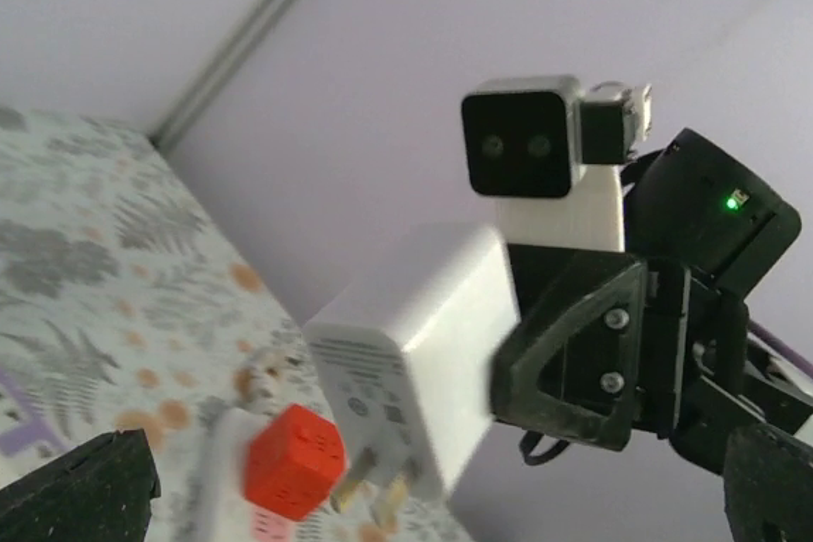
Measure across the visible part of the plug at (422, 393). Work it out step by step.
Physical span ≈ 6.0 cm
Endpoints: (397, 244), (441, 499)
Span in pixels = √((441 - 397)² + (499 - 244)²) = 259 px
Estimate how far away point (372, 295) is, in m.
0.135
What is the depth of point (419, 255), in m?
0.148
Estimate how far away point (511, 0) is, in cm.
72.2
